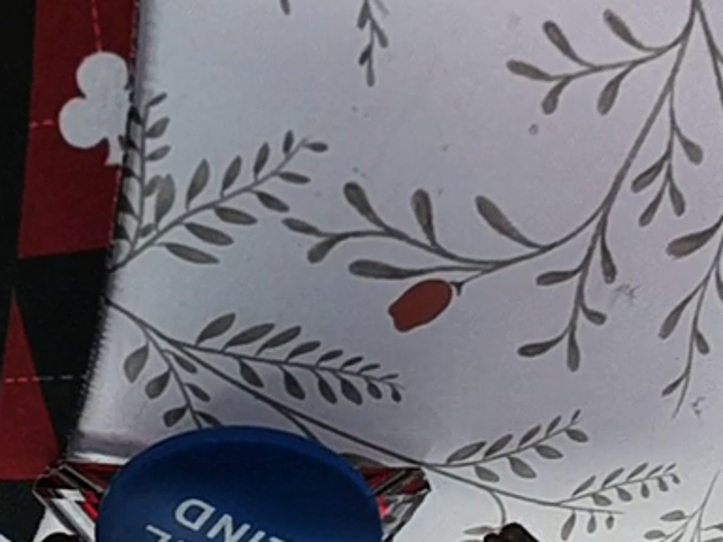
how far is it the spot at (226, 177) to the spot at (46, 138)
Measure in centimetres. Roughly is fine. Approximately 3 cm.
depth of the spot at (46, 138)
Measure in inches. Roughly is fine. Approximately 3 in.
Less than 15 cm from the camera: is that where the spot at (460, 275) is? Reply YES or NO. YES.
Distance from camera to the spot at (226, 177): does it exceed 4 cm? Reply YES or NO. YES.
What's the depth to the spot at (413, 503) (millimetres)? Approximately 110 mm.
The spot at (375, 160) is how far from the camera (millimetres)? Approximately 95 mm.
